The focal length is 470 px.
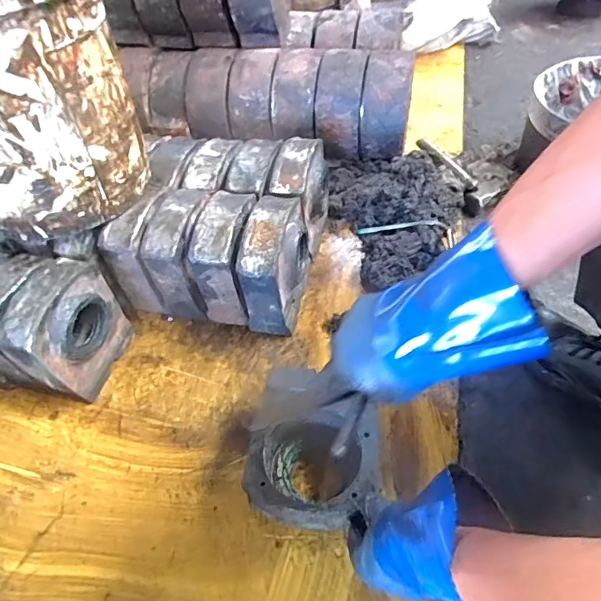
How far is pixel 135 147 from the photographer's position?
2.321 ft

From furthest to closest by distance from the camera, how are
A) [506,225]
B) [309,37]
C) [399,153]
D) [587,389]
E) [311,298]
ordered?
1. [309,37]
2. [399,153]
3. [311,298]
4. [587,389]
5. [506,225]

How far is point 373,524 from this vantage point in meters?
0.472

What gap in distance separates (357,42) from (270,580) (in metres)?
1.051

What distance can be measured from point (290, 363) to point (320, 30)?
30.81 inches

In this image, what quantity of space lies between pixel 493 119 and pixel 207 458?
40.88 inches

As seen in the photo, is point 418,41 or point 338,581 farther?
point 418,41

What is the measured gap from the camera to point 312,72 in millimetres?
942

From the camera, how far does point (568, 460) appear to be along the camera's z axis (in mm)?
613

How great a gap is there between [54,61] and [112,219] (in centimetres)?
22.9

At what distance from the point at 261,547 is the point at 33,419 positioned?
0.402 m

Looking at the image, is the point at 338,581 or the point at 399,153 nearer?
the point at 338,581

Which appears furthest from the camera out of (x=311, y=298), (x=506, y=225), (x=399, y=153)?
(x=399, y=153)

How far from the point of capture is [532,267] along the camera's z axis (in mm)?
326

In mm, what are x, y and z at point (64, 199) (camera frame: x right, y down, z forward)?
(-324, -139, 648)

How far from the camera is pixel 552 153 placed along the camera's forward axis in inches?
13.32

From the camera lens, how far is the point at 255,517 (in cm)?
59.5

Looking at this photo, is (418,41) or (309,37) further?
(418,41)

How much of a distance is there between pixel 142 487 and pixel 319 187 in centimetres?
53.7

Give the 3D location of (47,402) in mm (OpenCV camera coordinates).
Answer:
(-393, 159, 734)

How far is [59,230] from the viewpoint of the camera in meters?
0.682

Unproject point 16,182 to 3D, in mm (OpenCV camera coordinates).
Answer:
(-368, -152, 611)

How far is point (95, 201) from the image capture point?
67.7cm
